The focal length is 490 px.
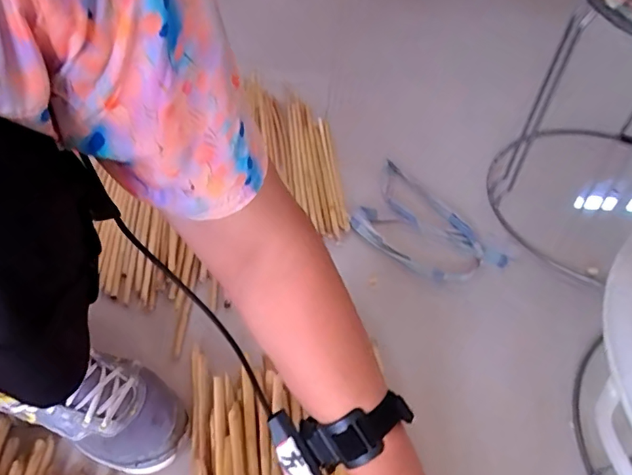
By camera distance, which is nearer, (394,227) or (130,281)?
(130,281)

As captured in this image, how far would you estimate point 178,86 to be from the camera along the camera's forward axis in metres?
0.230

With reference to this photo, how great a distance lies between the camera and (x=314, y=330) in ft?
1.131

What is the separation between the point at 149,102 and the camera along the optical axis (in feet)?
0.732

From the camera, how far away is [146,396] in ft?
1.665

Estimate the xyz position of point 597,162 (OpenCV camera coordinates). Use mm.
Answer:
(567, -151, 985)

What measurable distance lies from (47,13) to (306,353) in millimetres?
256

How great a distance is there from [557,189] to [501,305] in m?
0.641

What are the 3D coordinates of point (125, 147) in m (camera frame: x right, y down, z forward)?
(-0.093, -0.044, 0.240)

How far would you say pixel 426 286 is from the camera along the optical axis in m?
0.664

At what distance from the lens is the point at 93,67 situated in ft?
0.668

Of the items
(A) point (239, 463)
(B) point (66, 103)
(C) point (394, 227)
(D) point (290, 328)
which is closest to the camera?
(B) point (66, 103)

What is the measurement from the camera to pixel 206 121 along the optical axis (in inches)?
9.80

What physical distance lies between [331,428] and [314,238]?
0.457ft

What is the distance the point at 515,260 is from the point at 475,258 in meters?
0.064

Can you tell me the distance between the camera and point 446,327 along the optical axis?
0.635m

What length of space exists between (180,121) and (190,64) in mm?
28

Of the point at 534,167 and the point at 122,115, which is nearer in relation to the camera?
the point at 122,115

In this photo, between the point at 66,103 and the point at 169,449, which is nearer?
the point at 66,103

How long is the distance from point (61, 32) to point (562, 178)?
1.130 m

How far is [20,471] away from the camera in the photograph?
475mm

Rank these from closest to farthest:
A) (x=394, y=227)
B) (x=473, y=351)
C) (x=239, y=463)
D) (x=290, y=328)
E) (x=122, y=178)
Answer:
(x=122, y=178) < (x=290, y=328) < (x=239, y=463) < (x=473, y=351) < (x=394, y=227)

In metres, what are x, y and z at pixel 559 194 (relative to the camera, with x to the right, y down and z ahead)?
(0.582, -0.103, 1.165)
